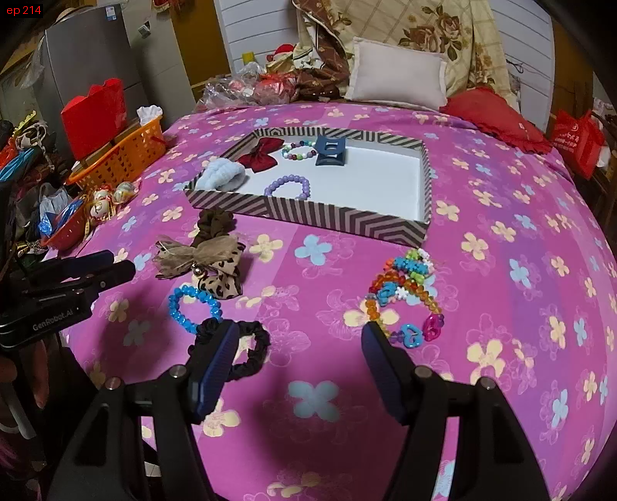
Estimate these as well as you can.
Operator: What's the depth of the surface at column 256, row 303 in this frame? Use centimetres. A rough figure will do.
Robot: 22 centimeters.
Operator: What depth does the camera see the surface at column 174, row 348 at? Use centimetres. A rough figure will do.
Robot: 20 centimeters.
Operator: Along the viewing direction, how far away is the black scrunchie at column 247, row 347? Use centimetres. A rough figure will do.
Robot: 19 centimeters.
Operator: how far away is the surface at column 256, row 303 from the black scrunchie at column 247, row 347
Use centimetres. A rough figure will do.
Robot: 4 centimeters.
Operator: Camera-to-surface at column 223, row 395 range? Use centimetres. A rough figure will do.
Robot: 16 centimeters.
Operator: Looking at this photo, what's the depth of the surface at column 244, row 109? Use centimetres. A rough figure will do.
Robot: 73 centimeters.
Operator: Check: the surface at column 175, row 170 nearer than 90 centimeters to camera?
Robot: Yes.
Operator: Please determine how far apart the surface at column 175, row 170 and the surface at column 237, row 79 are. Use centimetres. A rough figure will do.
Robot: 71 centimeters.
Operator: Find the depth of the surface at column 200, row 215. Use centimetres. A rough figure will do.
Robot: 28 centimeters.
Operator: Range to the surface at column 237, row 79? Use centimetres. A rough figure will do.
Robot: 79 centimeters.
